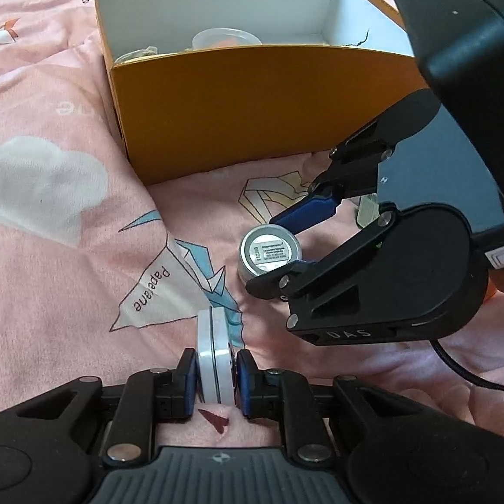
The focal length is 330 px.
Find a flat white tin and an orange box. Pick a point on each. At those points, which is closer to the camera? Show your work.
Flat white tin: at (214, 360), depth ~ 13.1 cm
Orange box: at (262, 108), depth ~ 20.1 cm
Compare the depths: 13.1 < 20.1
Closer: flat white tin
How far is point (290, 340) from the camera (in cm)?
20.9
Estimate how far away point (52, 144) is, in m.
0.171
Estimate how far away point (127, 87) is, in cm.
15.0
